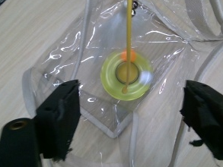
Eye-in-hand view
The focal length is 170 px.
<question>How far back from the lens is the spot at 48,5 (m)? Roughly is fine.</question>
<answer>0.34</answer>
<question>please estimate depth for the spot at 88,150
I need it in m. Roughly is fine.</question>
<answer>0.31</answer>
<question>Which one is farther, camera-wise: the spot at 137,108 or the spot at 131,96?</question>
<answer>spot at 137,108</answer>
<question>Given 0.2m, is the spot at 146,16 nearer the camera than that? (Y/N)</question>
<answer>N.</answer>
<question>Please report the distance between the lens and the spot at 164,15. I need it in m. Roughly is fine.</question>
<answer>0.33</answer>
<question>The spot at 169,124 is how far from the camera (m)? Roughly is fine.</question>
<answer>0.31</answer>
